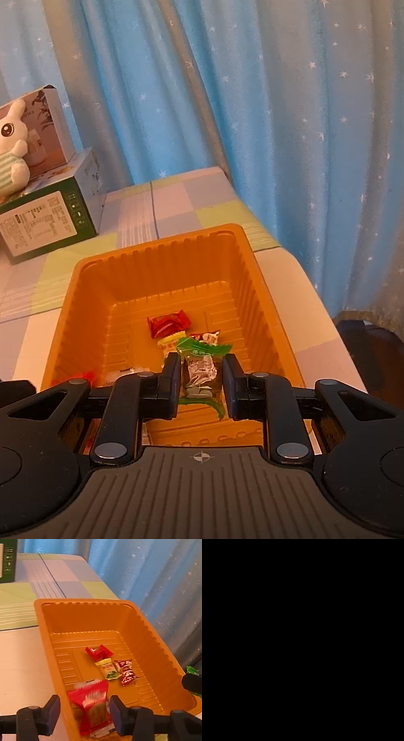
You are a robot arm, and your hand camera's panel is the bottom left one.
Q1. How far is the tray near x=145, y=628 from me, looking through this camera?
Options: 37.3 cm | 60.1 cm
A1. 37.3 cm

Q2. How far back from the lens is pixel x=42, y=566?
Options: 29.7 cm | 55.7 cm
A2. 55.7 cm

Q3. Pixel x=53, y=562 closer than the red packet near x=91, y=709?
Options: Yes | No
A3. No

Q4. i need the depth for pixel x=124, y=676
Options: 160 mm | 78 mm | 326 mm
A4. 326 mm

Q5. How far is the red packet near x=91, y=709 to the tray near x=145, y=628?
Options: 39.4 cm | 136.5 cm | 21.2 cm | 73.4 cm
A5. 21.2 cm

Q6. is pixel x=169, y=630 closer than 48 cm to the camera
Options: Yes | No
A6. No

